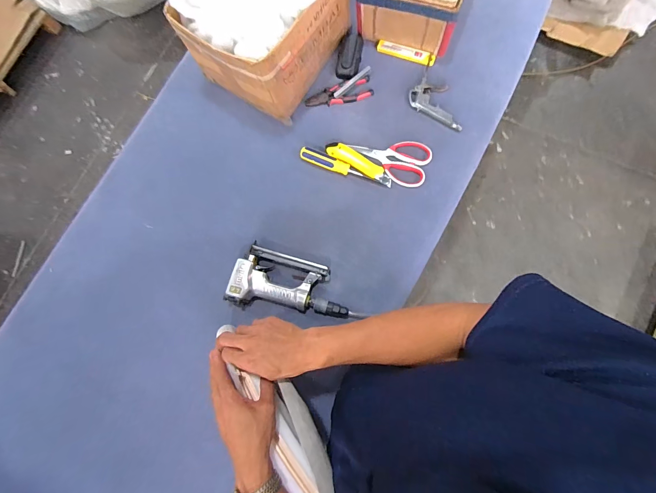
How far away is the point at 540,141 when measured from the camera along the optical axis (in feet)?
4.717

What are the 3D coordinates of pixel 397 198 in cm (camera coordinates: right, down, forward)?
(15.2, -10.5, 70.7)

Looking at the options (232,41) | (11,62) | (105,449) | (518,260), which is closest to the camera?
(232,41)

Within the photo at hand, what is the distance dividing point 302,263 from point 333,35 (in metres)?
0.510

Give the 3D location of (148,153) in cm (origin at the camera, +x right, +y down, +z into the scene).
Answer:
(-42.3, -21.9, 76.7)

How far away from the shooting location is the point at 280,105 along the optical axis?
70.0cm

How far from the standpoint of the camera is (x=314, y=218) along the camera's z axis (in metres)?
0.719

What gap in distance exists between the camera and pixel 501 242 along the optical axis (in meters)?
1.392

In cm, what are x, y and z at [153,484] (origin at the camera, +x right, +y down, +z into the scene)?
(-35.8, 48.9, 66.9)

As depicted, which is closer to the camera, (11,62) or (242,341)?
(242,341)

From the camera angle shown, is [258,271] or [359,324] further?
[258,271]

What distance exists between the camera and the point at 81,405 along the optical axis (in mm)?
773

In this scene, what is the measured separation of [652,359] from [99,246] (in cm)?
93.2

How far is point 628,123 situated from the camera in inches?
55.78

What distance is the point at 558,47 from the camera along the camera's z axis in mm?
1520

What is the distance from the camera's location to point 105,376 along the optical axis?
0.745m

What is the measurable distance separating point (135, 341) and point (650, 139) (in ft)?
6.721

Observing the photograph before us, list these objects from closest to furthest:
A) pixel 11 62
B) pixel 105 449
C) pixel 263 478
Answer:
1. pixel 263 478
2. pixel 105 449
3. pixel 11 62

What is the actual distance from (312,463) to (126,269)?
60.9cm

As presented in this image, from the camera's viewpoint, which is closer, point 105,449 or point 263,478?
point 263,478

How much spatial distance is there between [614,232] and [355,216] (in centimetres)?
130.7

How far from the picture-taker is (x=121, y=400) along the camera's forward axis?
716 mm

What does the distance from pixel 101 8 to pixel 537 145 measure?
225.7cm
